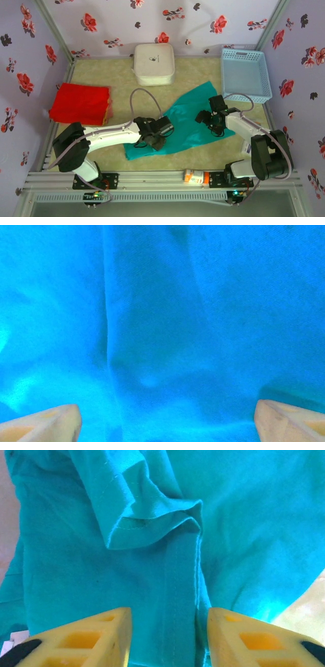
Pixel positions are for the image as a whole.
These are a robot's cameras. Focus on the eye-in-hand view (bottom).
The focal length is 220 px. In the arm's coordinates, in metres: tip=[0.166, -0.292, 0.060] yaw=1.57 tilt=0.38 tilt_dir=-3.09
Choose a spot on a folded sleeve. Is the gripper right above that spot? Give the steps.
Folded sleeve: at (138, 507)
Where the gripper would land: (169, 604)
Gap right in the picture ≈ -0.016 m
Gap up in the picture ≈ 0.041 m
Picture right, in the arm's axes = (cos(yaw), sin(yaw)) = (cos(1.57), sin(1.57)) = (0.001, 1.000)
Picture up, in the arm's axes = (-sin(yaw), cos(yaw)) = (-1.000, 0.001)
Move = gap right · picture right + gap up · picture up = -0.016 · (0.001, 1.000) + 0.041 · (-1.000, 0.001) = (-0.041, -0.016) m
Target = tip + move = (0.166, -0.292) + (-0.041, -0.016) = (0.125, -0.308) m
Length of the move = √((-0.041)² + (-0.016)²) = 0.044 m
Lined up (within 0.02 m)? 0.044 ≥ 0.02, so no
